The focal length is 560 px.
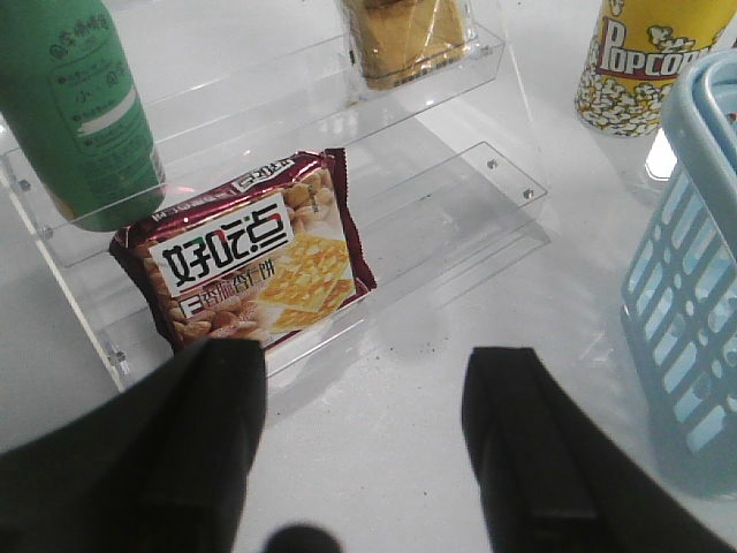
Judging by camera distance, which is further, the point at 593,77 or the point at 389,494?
the point at 593,77

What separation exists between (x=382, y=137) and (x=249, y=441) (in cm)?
48.1

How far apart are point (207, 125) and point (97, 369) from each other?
0.257 meters

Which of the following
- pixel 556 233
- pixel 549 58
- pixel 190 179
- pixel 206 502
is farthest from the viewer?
pixel 549 58

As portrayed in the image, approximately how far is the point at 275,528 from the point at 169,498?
0.950ft

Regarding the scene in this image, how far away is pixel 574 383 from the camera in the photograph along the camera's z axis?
1.298 ft

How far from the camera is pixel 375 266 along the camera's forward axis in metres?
0.455

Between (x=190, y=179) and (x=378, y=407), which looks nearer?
(x=190, y=179)

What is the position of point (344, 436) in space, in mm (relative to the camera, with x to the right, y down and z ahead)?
(-16, 120, 367)

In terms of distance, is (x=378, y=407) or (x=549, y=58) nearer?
(x=378, y=407)

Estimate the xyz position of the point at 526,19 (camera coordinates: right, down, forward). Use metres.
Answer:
(0.194, -0.286, 0.700)

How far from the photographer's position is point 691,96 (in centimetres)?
29.7

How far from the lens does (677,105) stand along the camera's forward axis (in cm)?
29.8

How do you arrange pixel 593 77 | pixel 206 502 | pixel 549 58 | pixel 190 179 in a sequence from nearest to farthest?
pixel 206 502
pixel 190 179
pixel 593 77
pixel 549 58

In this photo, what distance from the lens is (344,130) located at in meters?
0.390

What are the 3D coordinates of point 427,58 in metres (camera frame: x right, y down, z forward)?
(0.042, -0.139, 0.409)

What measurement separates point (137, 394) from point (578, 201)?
47.8 centimetres

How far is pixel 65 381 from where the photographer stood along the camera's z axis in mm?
386

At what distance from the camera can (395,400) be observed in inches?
15.07

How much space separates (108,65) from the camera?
274 mm

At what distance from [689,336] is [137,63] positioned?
0.589 meters

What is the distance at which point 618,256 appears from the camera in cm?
46.7

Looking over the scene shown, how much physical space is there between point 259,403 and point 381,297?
329 mm
